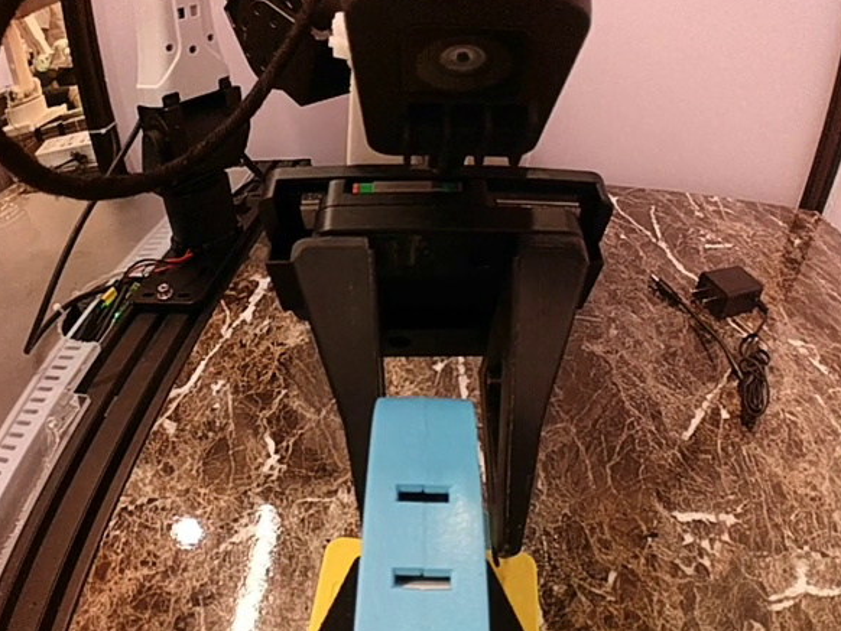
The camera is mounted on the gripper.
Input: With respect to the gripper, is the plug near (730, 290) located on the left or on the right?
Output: right
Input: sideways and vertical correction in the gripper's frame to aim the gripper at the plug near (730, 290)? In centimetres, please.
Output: 23.9 right, 3.0 down
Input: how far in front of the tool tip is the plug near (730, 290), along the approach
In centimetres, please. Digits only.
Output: 25.0
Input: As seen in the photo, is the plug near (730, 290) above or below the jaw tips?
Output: above
